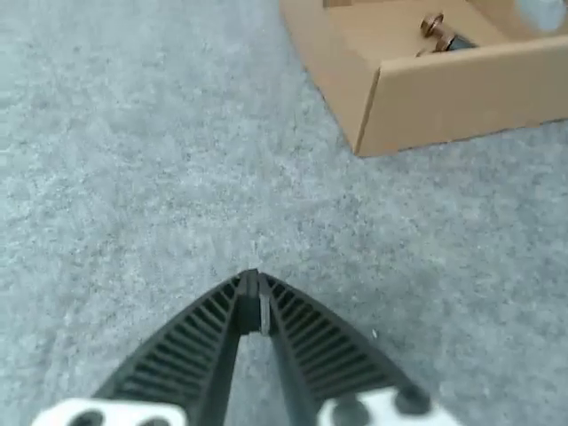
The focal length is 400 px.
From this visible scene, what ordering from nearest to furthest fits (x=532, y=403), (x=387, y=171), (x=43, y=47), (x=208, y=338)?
(x=208, y=338)
(x=532, y=403)
(x=387, y=171)
(x=43, y=47)

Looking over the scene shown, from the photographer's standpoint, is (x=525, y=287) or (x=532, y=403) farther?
(x=525, y=287)

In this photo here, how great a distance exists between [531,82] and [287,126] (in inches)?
5.98

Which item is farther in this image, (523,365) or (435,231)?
(435,231)

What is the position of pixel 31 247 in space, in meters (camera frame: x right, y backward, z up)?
(-0.132, -0.211, -0.018)

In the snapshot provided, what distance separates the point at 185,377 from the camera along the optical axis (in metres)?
0.086

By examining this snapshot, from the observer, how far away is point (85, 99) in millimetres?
279

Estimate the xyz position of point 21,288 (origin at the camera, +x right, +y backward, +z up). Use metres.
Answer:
(-0.129, -0.198, -0.037)

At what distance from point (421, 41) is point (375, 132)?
0.148 meters

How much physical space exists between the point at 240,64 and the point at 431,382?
252mm

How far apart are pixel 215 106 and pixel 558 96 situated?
23.0 cm

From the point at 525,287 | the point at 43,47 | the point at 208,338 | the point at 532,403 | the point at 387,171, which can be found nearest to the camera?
the point at 208,338

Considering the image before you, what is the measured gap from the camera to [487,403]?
0.178m

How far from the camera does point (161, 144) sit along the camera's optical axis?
0.847 ft

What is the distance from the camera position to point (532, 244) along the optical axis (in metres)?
0.227

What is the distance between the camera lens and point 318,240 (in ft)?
0.728

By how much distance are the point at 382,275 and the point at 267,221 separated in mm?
69

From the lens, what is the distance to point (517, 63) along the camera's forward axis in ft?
0.746

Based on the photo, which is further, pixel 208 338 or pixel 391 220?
pixel 391 220

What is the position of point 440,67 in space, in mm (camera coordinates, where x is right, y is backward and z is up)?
(84, -214, 78)

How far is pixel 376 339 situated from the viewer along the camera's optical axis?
0.192 meters

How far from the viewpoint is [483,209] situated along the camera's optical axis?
0.241 metres

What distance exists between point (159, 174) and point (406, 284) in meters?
0.156
